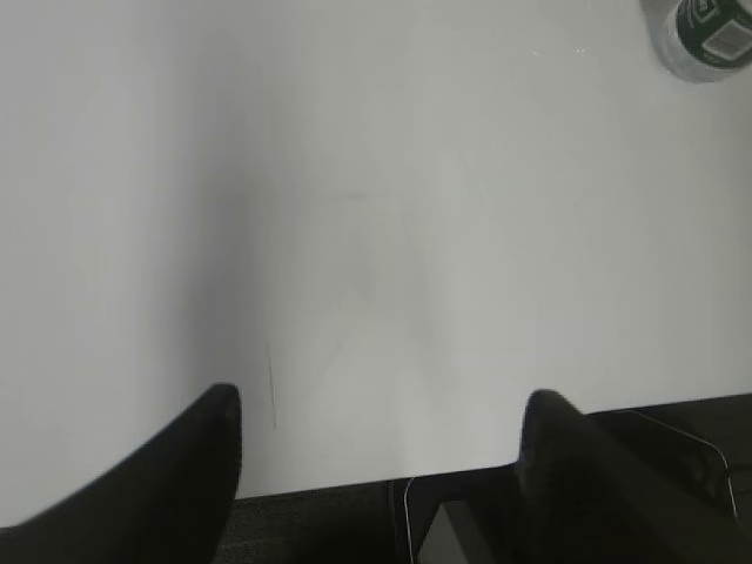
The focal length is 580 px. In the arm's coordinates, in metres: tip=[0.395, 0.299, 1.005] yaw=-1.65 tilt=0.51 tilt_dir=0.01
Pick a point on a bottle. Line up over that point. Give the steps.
Bottle: pixel (706, 34)
Going straight down, the gripper lands at: (399, 370)
Gap right in the picture ≈ 0.172 m
Gap up in the picture ≈ 0.189 m
Picture right, in the arm's axes = (cos(yaw), sin(yaw)) = (cos(-1.65), sin(-1.65)) = (-0.079, -0.997)
Picture up, in the arm's axes = (-sin(yaw), cos(yaw)) = (0.997, -0.079)
Move = gap right × picture right + gap up × picture up = 0.172 × (-0.079, -0.997) + 0.189 × (0.997, -0.079) = (0.175, -0.186) m
Goal = tip + move = (0.395, 0.299) + (0.175, -0.186) = (0.570, 0.113) m
Distance to move = √(0.175² + (-0.186)²) = 0.255 m
Already lined up (within 0.02 m)? 0.255 ≥ 0.02, so no
